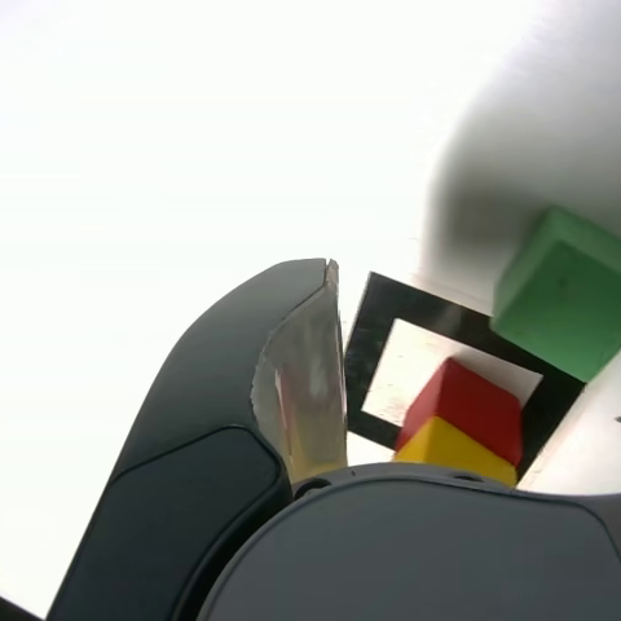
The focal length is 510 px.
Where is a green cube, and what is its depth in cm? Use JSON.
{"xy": [578, 290], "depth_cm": 16.3}
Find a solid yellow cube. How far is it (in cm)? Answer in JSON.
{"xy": [441, 445], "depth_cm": 19.5}
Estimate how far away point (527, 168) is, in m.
0.188
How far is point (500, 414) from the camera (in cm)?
22.1
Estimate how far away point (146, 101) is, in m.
0.224
